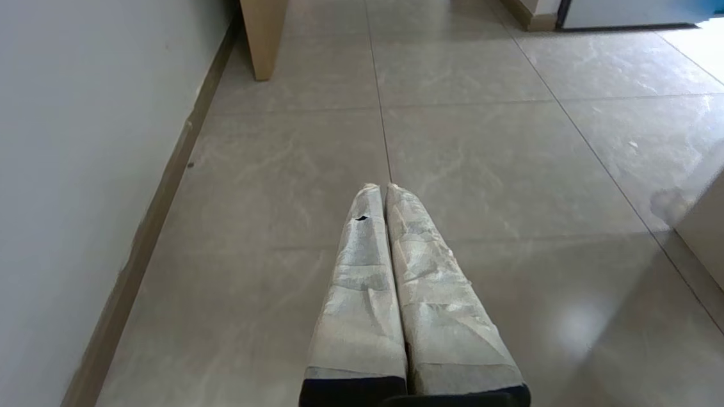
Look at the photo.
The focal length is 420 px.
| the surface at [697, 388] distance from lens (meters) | 0.752 |
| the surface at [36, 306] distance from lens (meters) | 0.604 |
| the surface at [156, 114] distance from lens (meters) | 1.054 |
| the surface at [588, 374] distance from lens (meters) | 0.768 |
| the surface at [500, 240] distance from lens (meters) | 1.004 |
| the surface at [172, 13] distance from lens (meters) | 1.197 |
